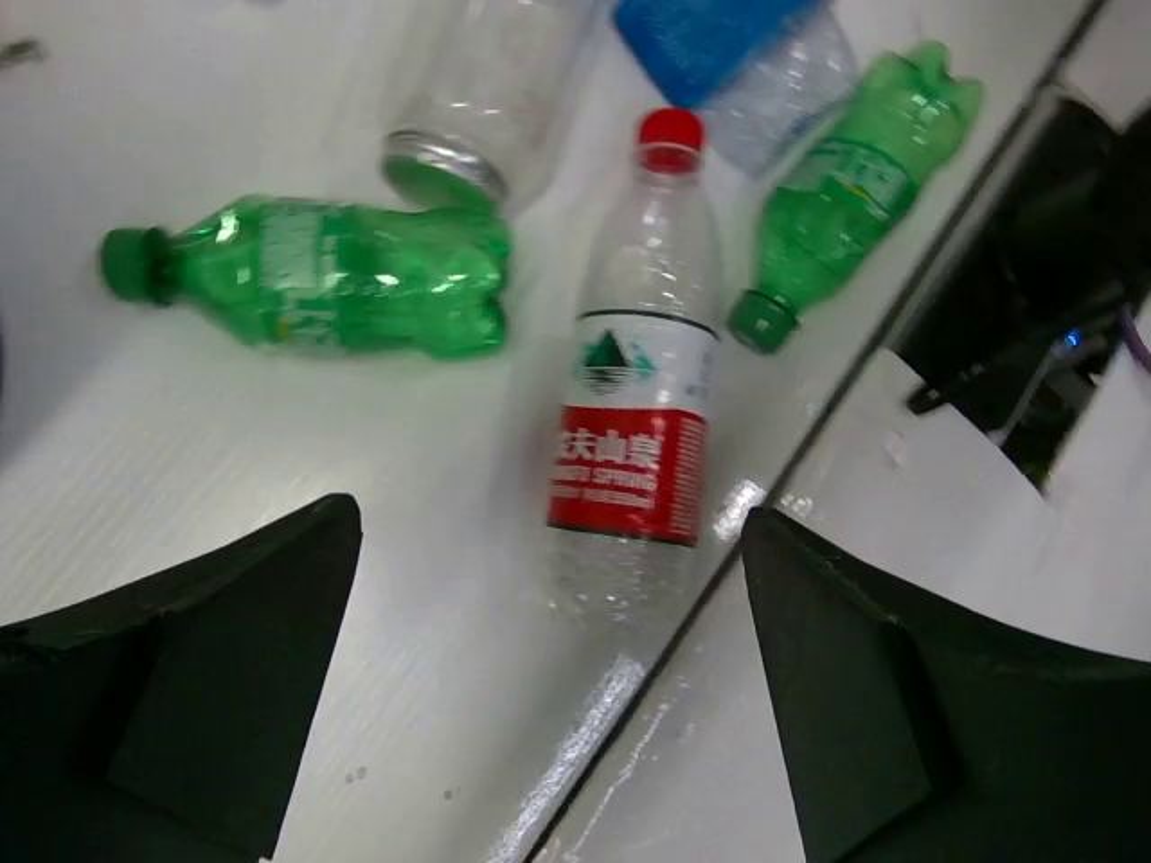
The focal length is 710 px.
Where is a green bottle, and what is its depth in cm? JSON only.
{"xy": [313, 274], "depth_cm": 25.7}
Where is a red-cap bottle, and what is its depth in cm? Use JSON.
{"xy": [635, 403], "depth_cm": 27.6}
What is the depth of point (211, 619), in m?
0.091
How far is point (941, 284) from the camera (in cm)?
37.4
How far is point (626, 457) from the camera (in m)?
0.273
